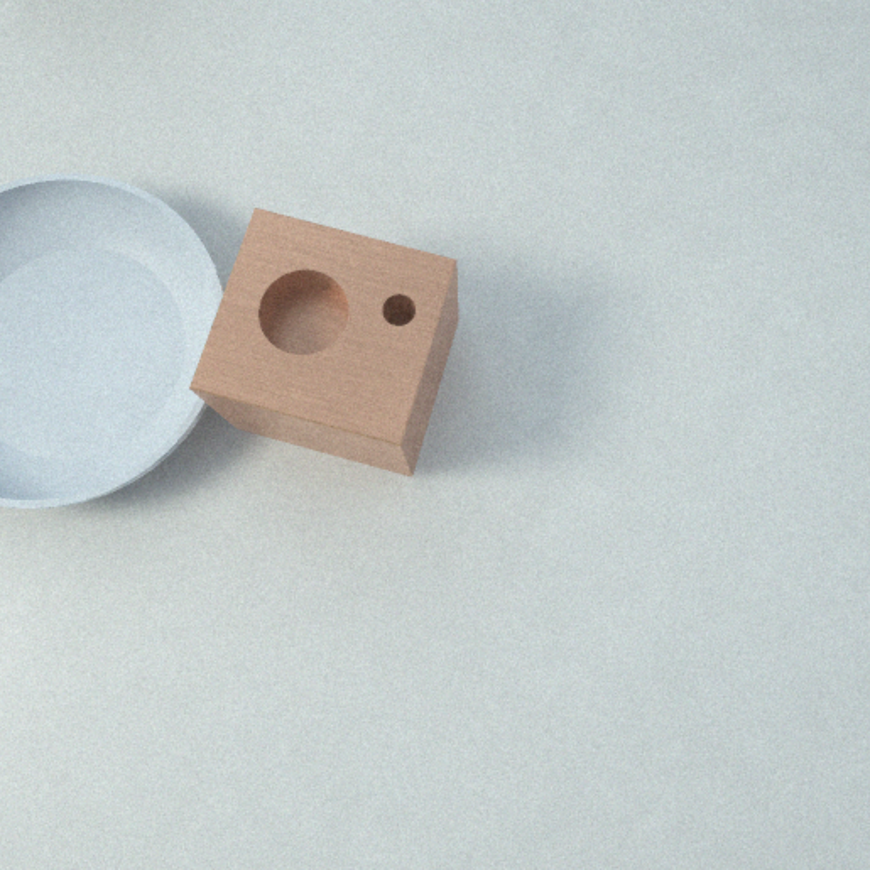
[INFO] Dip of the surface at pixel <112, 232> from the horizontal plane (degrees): 32°
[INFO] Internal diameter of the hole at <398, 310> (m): 0.01 m
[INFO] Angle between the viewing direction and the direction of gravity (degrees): 12°
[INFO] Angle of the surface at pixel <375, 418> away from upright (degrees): 90°
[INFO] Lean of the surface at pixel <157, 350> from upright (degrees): 90°
